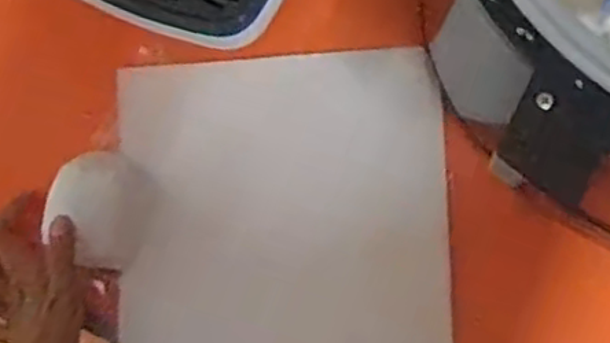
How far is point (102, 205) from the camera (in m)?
0.605
